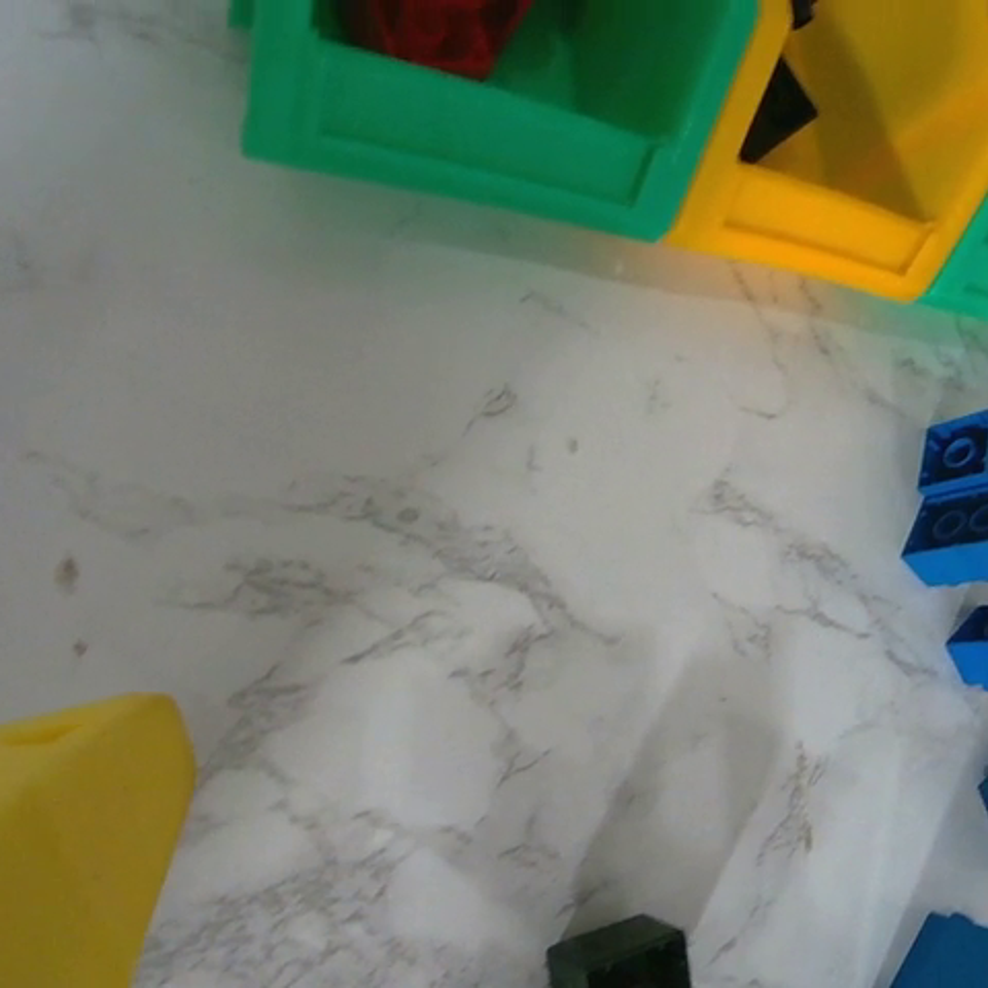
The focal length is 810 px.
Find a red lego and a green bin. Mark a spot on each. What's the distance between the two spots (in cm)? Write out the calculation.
Red lego: at (453, 36), depth ≈ 22.7 cm
Green bin: at (585, 128), depth ≈ 21.5 cm
Gap in the image plane ≈ 4.9 cm
Depth gap = 22.7 − 21.5 = 1.2 cm
Distance = √(gap in the image plane² + depth gap²) = √(4.9² + 1.2²) = 5.0 cm
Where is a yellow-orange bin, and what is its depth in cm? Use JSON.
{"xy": [906, 165], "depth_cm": 30.5}
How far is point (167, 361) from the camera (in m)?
0.192
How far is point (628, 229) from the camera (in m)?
0.238
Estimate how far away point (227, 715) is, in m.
0.183
